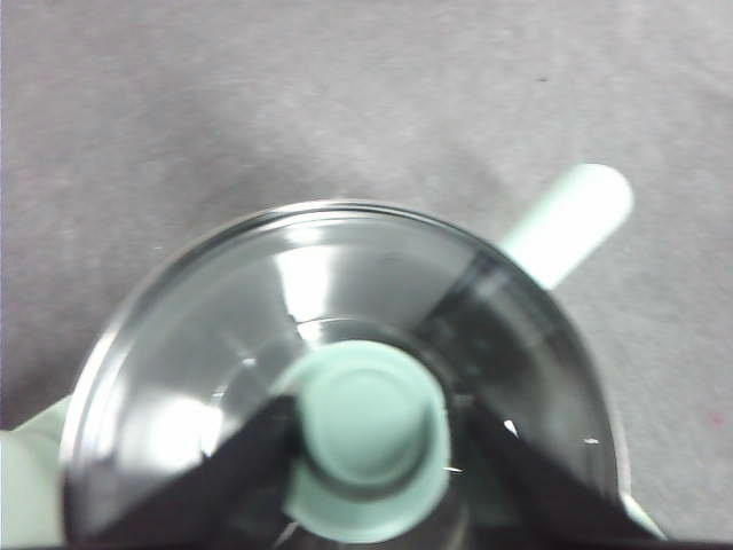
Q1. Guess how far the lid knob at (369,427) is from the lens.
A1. ~4.3 inches

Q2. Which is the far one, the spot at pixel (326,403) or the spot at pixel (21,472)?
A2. The spot at pixel (21,472)

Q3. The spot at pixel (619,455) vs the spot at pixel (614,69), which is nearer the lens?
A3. The spot at pixel (619,455)

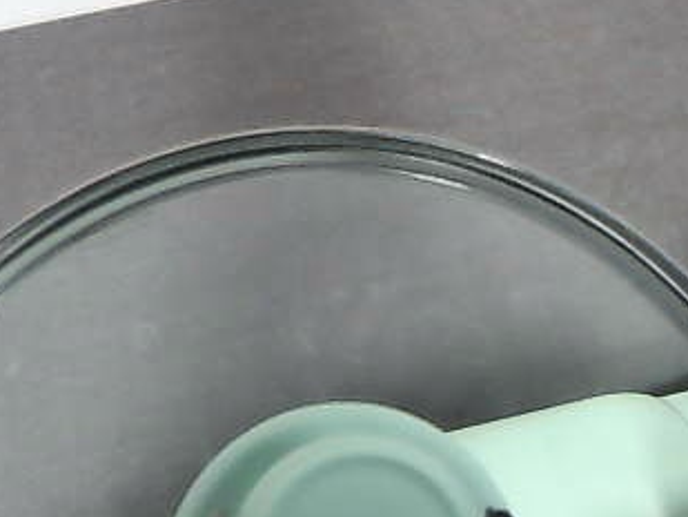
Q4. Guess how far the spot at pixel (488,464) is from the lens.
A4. ~14.9 inches

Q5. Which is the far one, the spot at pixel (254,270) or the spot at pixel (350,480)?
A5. The spot at pixel (254,270)

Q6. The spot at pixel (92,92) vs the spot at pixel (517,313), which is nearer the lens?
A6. The spot at pixel (517,313)

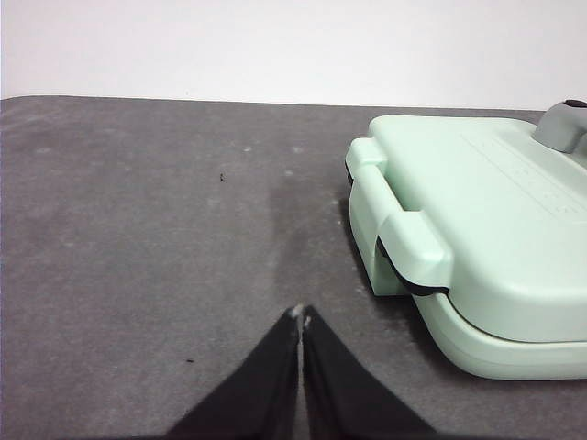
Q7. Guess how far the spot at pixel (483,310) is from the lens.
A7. ~8.0 inches

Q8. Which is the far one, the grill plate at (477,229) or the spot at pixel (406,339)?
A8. The spot at pixel (406,339)

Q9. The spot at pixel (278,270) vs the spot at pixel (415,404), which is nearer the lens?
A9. The spot at pixel (415,404)

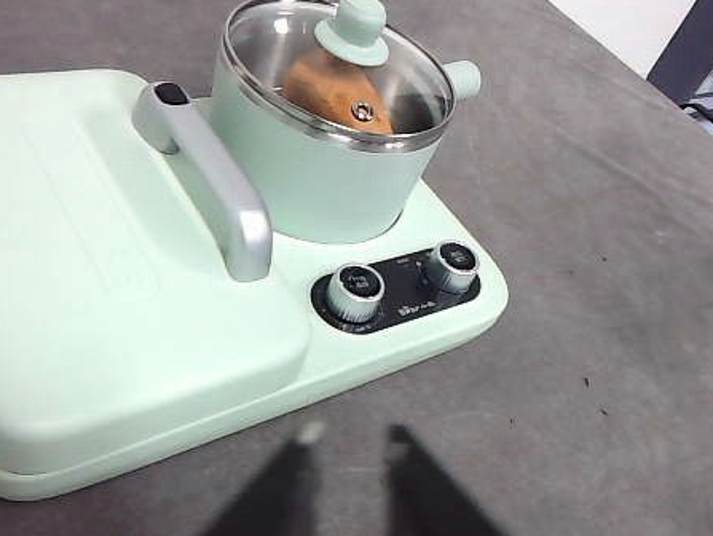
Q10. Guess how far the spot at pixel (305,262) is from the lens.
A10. ~18.2 inches

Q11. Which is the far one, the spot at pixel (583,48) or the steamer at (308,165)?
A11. The spot at pixel (583,48)

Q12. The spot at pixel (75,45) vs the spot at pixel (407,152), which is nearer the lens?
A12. The spot at pixel (407,152)

